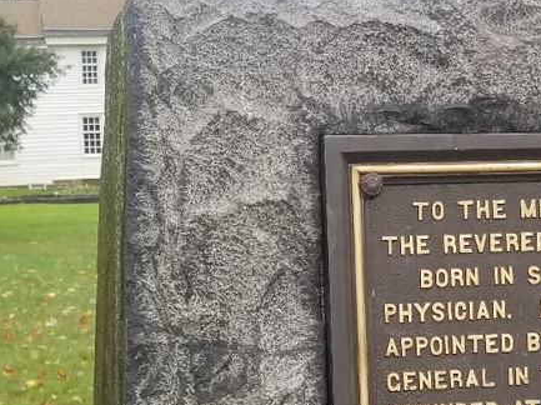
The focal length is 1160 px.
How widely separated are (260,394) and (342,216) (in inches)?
14.9

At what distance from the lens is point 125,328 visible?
7.24ft

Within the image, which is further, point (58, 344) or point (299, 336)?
point (58, 344)

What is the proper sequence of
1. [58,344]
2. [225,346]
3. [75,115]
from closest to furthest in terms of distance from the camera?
[225,346] → [58,344] → [75,115]

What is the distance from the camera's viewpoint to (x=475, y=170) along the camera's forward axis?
2.31m

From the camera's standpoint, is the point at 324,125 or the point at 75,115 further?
the point at 75,115

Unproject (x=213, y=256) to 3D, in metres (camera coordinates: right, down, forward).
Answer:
(-0.11, 0.11, 2.23)

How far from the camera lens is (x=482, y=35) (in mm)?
2361

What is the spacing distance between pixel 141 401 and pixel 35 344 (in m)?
6.25

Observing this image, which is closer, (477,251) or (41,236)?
(477,251)

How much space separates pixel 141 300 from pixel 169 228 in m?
0.15

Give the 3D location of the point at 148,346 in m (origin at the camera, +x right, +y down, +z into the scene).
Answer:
(-0.23, 0.27, 2.20)

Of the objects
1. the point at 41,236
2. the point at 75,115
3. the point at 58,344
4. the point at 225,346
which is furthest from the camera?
the point at 75,115

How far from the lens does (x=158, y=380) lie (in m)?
2.19

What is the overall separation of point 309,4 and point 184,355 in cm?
74

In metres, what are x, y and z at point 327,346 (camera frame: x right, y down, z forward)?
(0.11, 0.28, 2.23)

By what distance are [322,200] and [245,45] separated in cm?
34

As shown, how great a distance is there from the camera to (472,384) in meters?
2.27

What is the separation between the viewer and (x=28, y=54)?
66.3 feet

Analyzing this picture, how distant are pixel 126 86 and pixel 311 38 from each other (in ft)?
1.24

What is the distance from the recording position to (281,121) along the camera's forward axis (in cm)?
228

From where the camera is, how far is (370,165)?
228 cm

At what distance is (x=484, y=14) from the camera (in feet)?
7.79
